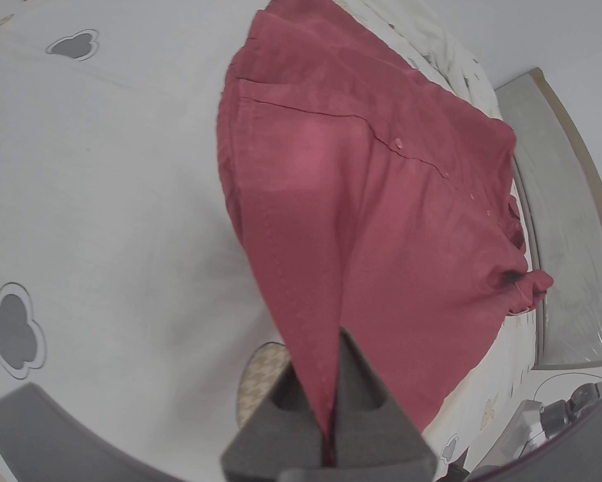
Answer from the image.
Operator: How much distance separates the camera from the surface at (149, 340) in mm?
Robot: Around 85 millimetres.
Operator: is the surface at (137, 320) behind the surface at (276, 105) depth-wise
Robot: Nope.
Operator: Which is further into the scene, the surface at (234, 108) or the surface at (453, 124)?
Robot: The surface at (453, 124).
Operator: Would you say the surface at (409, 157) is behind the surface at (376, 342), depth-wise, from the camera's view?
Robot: Yep.
